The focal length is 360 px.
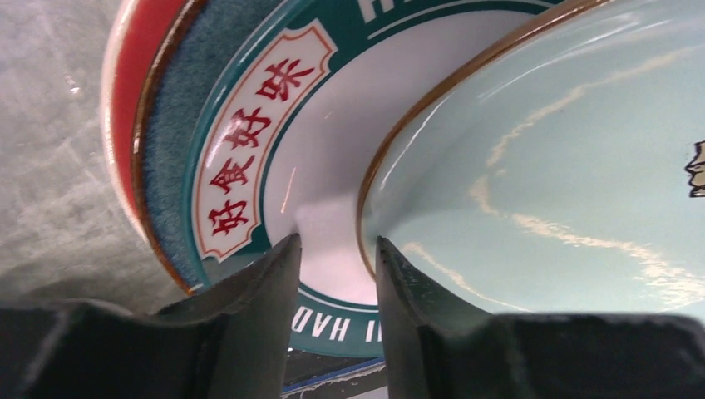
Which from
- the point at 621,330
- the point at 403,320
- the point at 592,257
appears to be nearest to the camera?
the point at 621,330

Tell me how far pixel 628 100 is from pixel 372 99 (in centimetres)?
8.5

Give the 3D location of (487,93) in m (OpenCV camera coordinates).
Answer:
(0.044, -0.035, 0.116)

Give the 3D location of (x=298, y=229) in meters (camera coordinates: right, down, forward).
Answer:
(-0.021, 0.011, 0.145)

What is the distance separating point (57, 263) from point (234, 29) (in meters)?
0.156

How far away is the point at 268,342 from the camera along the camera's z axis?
0.306 ft

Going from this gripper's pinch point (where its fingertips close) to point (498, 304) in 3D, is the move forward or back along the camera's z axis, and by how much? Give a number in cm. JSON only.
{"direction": "forward", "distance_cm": 3.0}

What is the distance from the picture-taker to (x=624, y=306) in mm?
177

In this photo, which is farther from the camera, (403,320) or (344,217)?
(344,217)

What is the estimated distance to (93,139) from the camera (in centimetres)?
13.3

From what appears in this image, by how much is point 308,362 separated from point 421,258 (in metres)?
0.172

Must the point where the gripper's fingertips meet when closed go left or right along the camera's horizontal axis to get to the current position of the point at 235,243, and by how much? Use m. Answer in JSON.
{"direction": "left", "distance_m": 0.038}

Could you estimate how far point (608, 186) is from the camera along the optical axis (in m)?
0.140

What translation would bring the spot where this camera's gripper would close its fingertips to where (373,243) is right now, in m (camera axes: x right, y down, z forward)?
(0.016, 0.001, 0.007)

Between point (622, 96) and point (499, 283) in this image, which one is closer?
point (622, 96)

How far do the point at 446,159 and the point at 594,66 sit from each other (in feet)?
0.174

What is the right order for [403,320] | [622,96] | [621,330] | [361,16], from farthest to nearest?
[622,96] > [361,16] > [403,320] > [621,330]

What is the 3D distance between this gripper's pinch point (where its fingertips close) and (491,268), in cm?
7.4

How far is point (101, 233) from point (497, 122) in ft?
0.569

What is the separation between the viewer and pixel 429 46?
0.105 meters

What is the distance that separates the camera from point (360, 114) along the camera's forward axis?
4.62 inches

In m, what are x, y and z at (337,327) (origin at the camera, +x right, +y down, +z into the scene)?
(-0.007, 0.065, 0.186)

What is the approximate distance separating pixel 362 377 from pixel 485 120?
27.0 cm

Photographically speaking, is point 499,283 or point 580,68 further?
point 499,283

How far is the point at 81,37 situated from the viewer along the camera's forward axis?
0.112 metres

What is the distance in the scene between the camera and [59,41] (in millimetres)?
111

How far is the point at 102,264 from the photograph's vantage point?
0.570 feet
